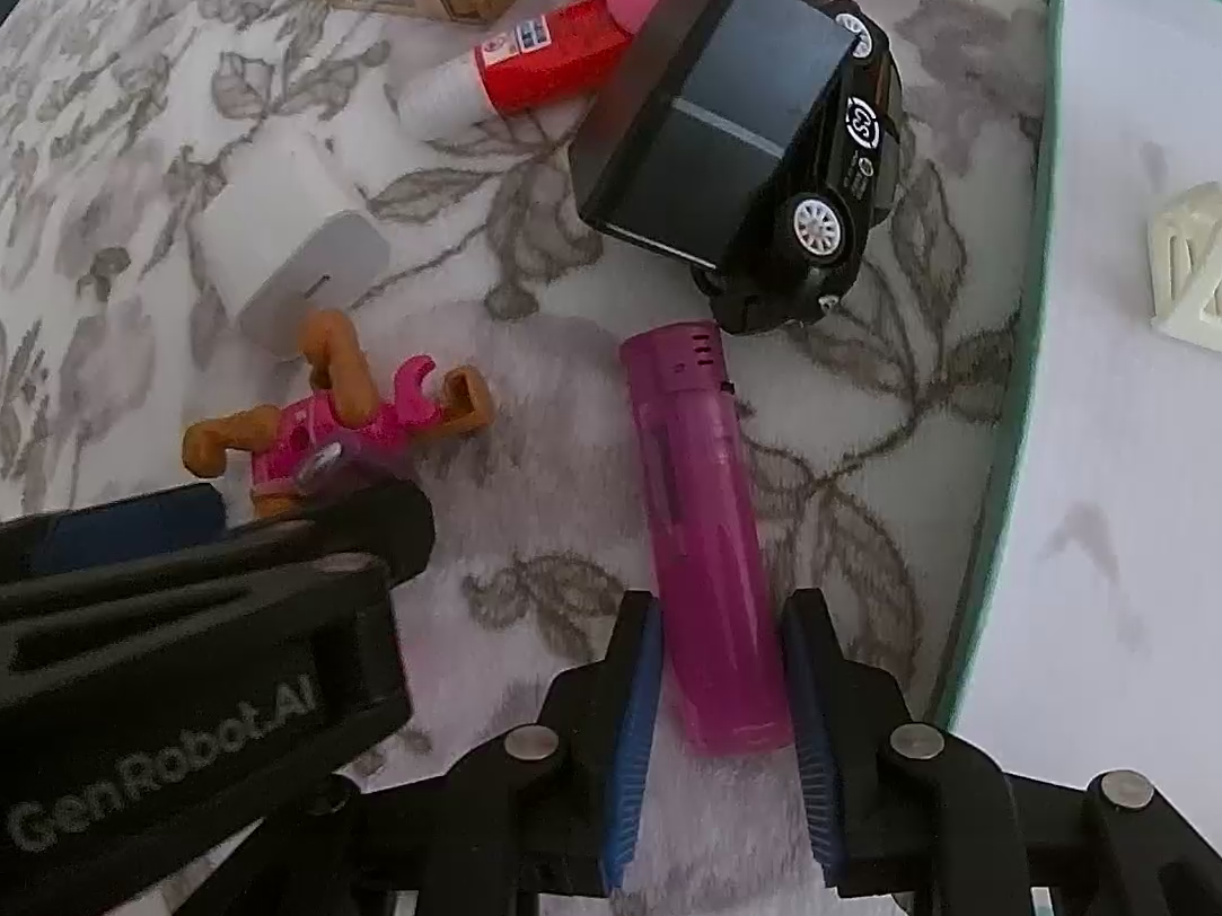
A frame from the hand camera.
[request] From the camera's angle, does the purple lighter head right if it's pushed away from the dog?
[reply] Yes.
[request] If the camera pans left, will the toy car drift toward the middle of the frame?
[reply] No.
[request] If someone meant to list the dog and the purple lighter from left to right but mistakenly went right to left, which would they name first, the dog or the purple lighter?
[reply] The purple lighter.
